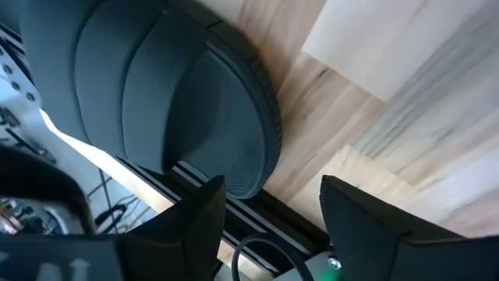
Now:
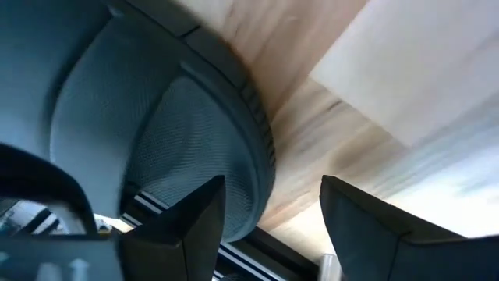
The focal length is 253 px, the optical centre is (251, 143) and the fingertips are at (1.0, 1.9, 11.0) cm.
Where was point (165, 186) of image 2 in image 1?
[197, 154]
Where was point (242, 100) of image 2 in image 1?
[251, 71]
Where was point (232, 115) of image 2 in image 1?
[244, 82]
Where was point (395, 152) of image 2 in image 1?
[376, 109]
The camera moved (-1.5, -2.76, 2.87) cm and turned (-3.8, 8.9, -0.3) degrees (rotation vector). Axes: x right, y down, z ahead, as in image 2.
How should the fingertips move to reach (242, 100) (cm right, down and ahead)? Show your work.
In image 1: (251, 71)
Lens distortion: small
With the camera's turn undone = (251, 71) rotated by (3.8, -8.9, 0.3) degrees = (211, 51)
Shift in y = 51 - 100 = -49 px
Pixels from centre = 51 - 143 = -92 px
Depth = (focal length * move down - pixels from centre * move ahead) / shift = (253 * (-2.76) - (-92) * 2.87) / (-49) = (-698.28 - (-264.04)) / (-49) = -434.24 / (-49) = 8.9 cm
Right of the camera = (x - centre x) * depth / focal length = (242 - 251) * 8.9 / 253 = -0.3 cm
Down from the camera = (y - centre y) * depth / focal length = (100 - 143) * 8.9 / 253 = -1.5 cm
From the fingertips = (right, down, depth) - fingertips = (-0.3, -1.5, 8.9) - (1.0, 1.9, 11.0) = (-1.3, -3.4, -2.1) cm
Between the fingers? no
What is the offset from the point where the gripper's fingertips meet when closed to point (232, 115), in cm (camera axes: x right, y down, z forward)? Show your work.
In image 1: (244, 82)
Lens distortion: small
With the camera's turn undone = (244, 82) rotated by (3.8, -8.9, 0.3) degrees = (204, 63)
Shift in y = 63 - 115 = -52 px
Pixels from centre = 63 - 143 = -80 px
Depth = (focal length * move down - pixels from centre * move ahead) / shift = (253 * (-2.76) - (-80) * 2.87) / (-52) = (-698.28 - (-229.6)) / (-52) = -468.68 / (-52) = 9.0 cm
Right of the camera = (x - centre x) * depth / focal length = (232 - 251) * 9.0 / 253 = -0.7 cm
Down from the camera = (y - centre y) * depth / focal length = (115 - 143) * 9.0 / 253 = -1.0 cm
From the fingertips = (right, down, depth) - fingertips = (-0.7, -1.0, 9.0) - (1.0, 1.9, 11.0) = (-1.7, -2.9, -2.0) cm
Between the fingers? no
